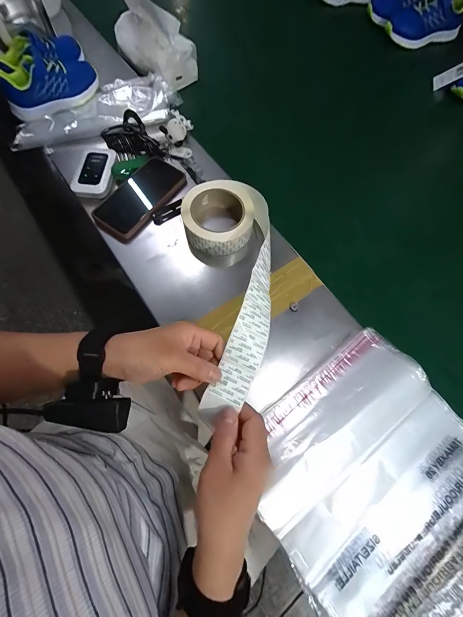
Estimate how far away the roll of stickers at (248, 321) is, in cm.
38.0
